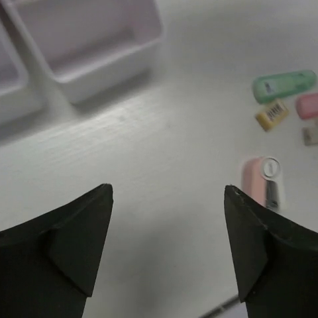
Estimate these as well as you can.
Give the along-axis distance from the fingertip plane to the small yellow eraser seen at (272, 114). 5.7 inches.
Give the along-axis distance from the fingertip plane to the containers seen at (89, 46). 6.5 inches.
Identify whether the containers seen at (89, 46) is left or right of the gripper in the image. Left.
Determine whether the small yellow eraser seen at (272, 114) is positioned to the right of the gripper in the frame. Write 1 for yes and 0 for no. 1
